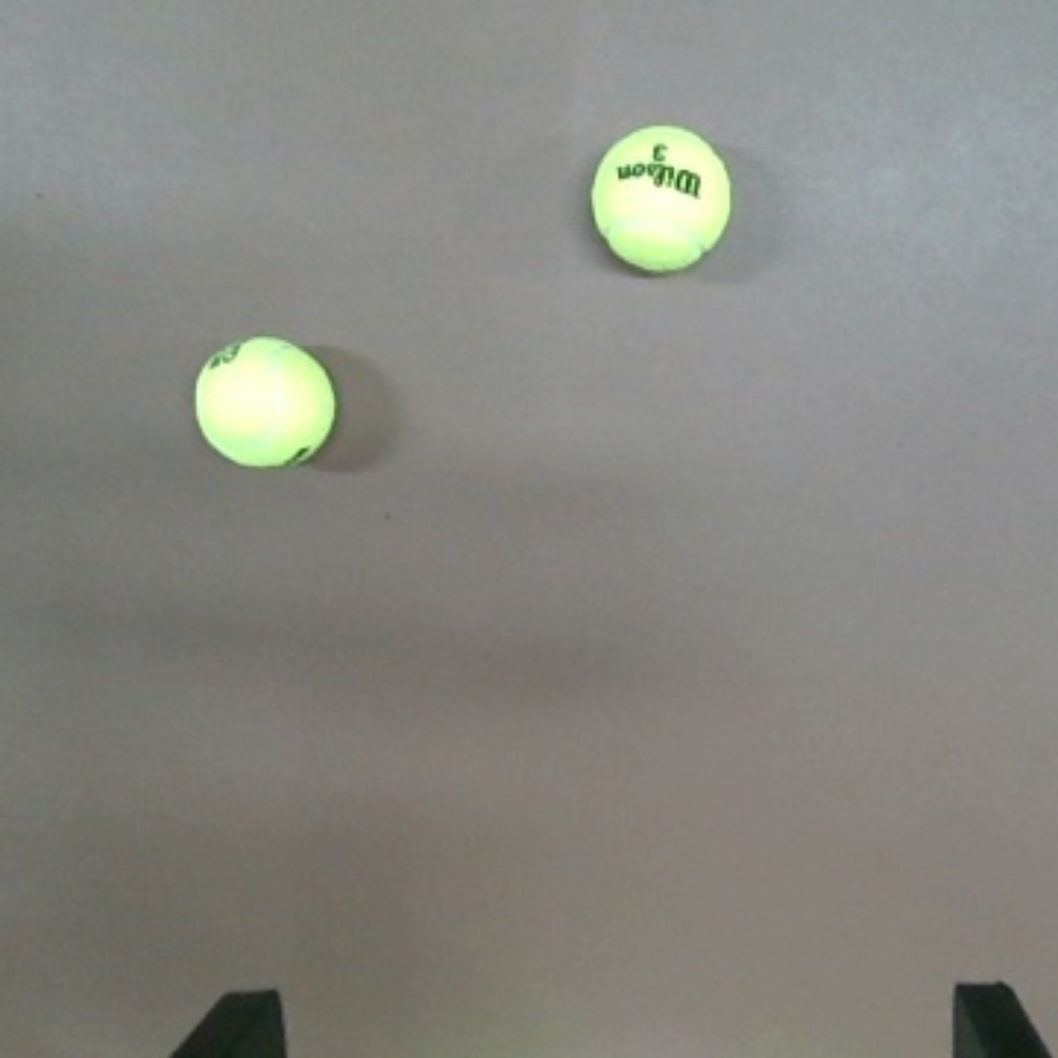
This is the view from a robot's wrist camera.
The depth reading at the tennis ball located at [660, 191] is 53.5cm.
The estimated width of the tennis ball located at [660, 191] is 6.5cm.
